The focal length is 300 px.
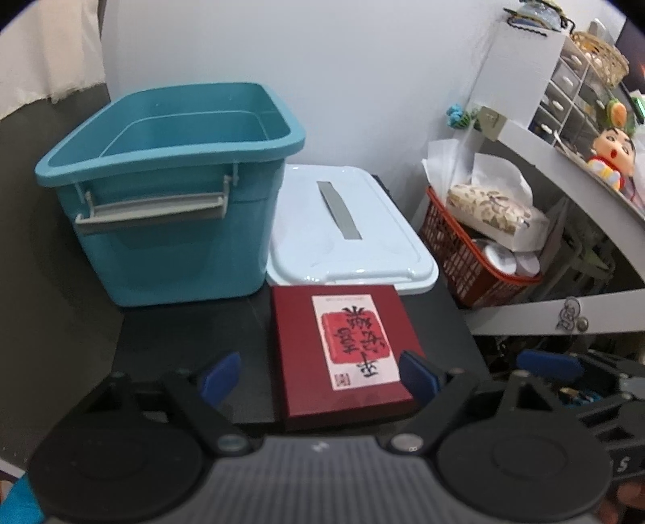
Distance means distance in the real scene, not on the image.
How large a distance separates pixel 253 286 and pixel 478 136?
0.444m

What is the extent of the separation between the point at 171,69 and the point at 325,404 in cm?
48.3

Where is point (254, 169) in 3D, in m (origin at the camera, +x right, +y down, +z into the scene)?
(-0.040, -0.071, 0.172)

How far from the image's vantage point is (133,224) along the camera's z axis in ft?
0.457

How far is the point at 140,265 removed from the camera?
0.202 meters

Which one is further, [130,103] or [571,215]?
[571,215]

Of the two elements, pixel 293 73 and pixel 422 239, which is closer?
pixel 293 73

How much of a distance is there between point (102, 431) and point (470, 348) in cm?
31.2

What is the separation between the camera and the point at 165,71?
32.1 cm

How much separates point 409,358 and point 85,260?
28.9 centimetres

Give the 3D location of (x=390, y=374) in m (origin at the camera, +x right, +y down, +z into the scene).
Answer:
(0.050, 0.063, 0.198)

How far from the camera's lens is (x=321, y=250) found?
0.310 m

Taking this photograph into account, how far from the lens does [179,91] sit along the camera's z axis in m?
0.303

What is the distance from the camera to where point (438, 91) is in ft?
1.334

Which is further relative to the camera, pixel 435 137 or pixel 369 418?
pixel 435 137

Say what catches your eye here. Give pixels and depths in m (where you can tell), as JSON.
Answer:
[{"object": "dark red box", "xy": [342, 354], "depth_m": 0.202}, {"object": "teal storage bin", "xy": [169, 225]}, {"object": "red basket", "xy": [463, 258], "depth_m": 0.367}, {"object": "black table", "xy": [181, 338], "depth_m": 0.229}]

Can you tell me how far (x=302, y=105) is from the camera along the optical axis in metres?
0.410

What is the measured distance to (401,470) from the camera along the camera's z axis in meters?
0.048
